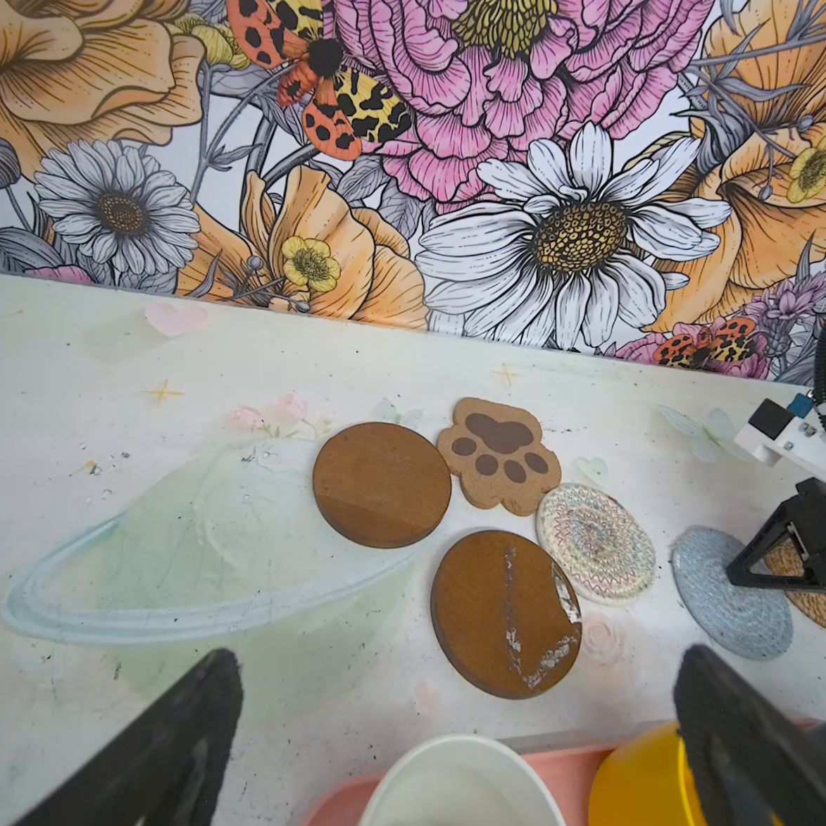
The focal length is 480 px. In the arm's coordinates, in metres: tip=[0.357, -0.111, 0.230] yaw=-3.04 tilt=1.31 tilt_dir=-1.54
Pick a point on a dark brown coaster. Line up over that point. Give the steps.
Dark brown coaster: pixel (503, 600)
Where the gripper would land: (373, 809)
Gap right in the image ≈ 0.090 m
Gap up in the image ≈ 0.129 m
Image right, in the arm's axes = (cos(yaw), sin(yaw)) = (cos(-3.04), sin(-3.04)) = (-0.995, -0.101)
Image up, in the arm's axes = (-sin(yaw), cos(yaw)) = (0.101, -0.995)
Move = gap right × image right + gap up × image up = 0.090 × (-0.995, -0.101) + 0.129 × (0.101, -0.995) = (-0.077, -0.137) m
Target = tip + move = (0.357, -0.111) + (-0.077, -0.137) = (0.280, -0.248) m
Distance to move = √((-0.077)² + (-0.137)²) = 0.157 m
Lined up before the move (within 0.02 m)? 0.157 ≥ 0.02, so no
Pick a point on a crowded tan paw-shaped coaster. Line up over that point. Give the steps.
Crowded tan paw-shaped coaster: pixel (499, 459)
Where the gripper would land: (373, 809)
Gap right in the image ≈ 0.098 m
Gap up in the image ≈ 0.258 m
Image right, in the arm's axes = (cos(yaw), sin(yaw)) = (cos(-3.04), sin(-3.04)) = (-0.995, -0.101)
Image up, in the arm's axes = (-sin(yaw), cos(yaw)) = (0.101, -0.995)
Move = gap right × image right + gap up × image up = 0.098 × (-0.995, -0.101) + 0.258 × (0.101, -0.995) = (-0.071, -0.267) m
Target = tip + move = (0.357, -0.111) + (-0.071, -0.267) = (0.286, -0.378) m
Distance to move = √((-0.071)² + (-0.267)²) = 0.276 m
Lined up before the move (within 0.02 m)? 0.276 ≥ 0.02, so no
